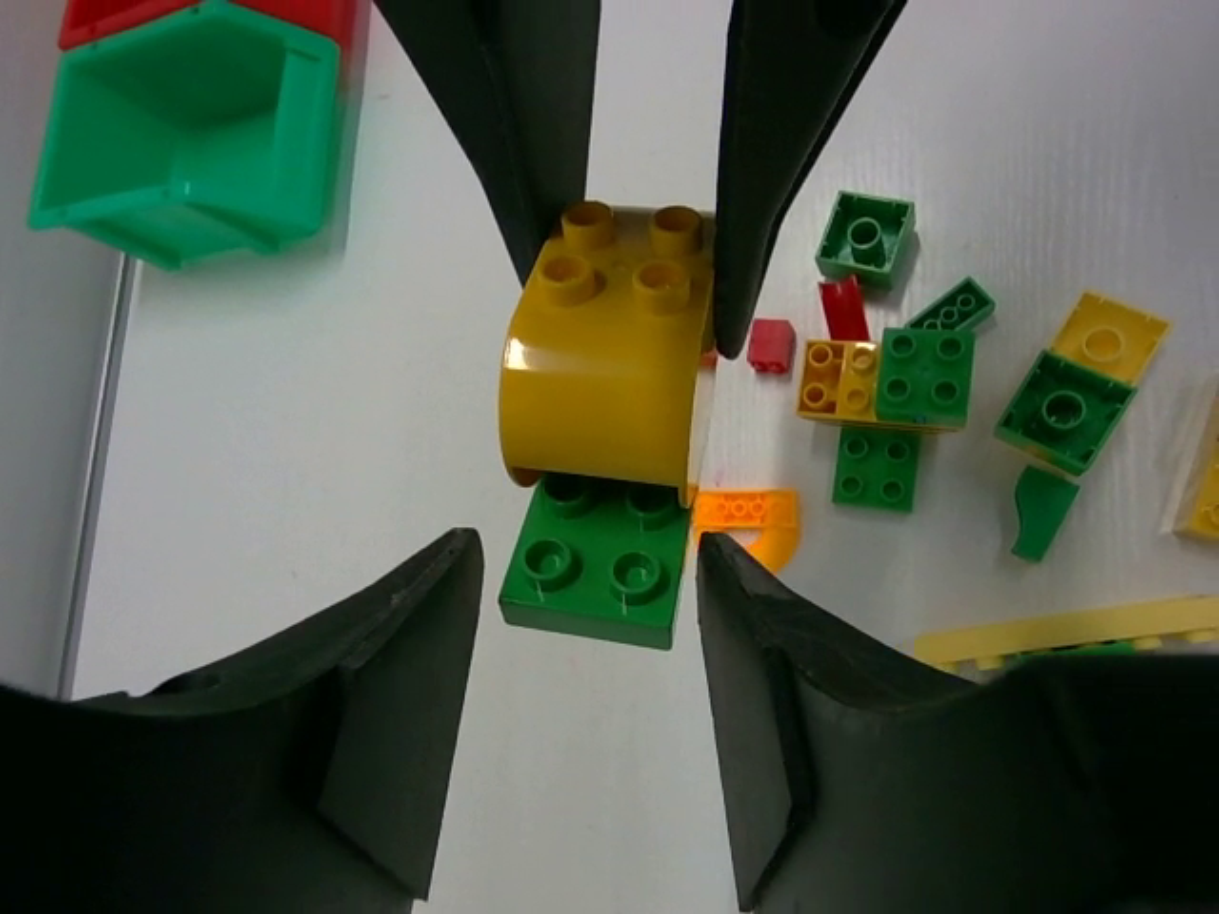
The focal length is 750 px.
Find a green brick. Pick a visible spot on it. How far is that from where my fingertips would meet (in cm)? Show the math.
Where the fingertips would meet: pixel (584, 549), depth ≈ 14.9 cm
Green brick: pixel (865, 242), depth ≈ 31.7 cm
Forward = object depth - fingertip depth = 31.7 - 14.9 = 16.8 cm
Right of the fingertips ≈ 11.3 cm
Down from the fingertips ≈ -11.2 cm
Total distance = sqrt(forward^2 + right^2 + down^2) = sqrt(16.8^2 + 11.3^2 + (-11.2)^2) = 23.1 cm
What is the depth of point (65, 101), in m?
0.457
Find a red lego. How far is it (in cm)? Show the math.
Position in the image: (772, 337)
Edge pixels: (768, 371), (774, 320)
Apparent span = sqrt((774 - 768)^2 + (371 - 320)^2) = 51 px
Physical span ≈ 2.2 cm
Depth = focal length * physical span / apparent span = 750 * 2.2 / 51 = 32.4 cm
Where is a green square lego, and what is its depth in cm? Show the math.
Position in the image: (595, 570)
Edge pixels: (517, 546), (680, 571)
Apparent span = sqrt((680 - 517)^2 + (571 - 546)^2) = 165 px
Physical span ≈ 3.0 cm
Depth = focal length * physical span / apparent span = 750 * 3.0 / 165 = 13.6 cm
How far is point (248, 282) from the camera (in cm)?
47.9
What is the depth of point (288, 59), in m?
0.427
